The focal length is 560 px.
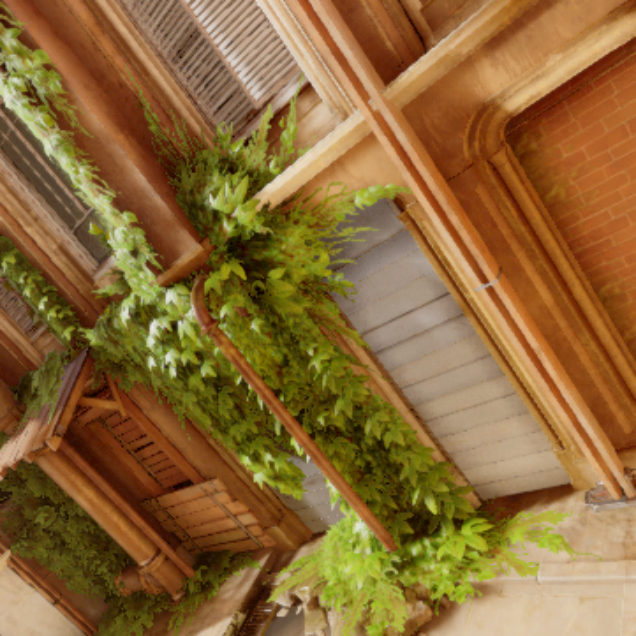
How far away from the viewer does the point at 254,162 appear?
575cm

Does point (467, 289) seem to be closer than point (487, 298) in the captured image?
No

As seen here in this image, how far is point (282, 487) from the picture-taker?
7.70 meters

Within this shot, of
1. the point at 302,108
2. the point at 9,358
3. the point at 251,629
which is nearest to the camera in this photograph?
the point at 302,108

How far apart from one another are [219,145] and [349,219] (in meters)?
1.59

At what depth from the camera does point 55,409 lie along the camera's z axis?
7.32 metres

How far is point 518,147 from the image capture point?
17.5ft

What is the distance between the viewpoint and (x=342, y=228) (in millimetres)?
5916

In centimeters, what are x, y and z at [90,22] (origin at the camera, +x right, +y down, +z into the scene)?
(-222, -281, 563)

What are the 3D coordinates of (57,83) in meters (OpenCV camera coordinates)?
(-2.57, -2.25, 5.59)

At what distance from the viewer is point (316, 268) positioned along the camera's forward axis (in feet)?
19.8

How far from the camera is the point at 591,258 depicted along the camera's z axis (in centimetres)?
558

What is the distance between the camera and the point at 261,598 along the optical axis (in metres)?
8.28

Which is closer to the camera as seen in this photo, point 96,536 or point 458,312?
point 458,312

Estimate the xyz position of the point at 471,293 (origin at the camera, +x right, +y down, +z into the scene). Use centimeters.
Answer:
(143, -19, 568)

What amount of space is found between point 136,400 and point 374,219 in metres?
4.73

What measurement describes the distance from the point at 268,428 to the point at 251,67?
4163 millimetres

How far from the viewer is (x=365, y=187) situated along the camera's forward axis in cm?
546

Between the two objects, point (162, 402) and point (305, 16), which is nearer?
point (305, 16)

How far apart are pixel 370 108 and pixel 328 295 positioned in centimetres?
211

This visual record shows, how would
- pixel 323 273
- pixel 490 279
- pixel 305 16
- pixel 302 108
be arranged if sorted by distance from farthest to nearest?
pixel 323 273, pixel 302 108, pixel 490 279, pixel 305 16

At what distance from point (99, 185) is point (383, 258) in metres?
3.13

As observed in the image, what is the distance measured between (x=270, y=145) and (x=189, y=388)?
3.09 meters
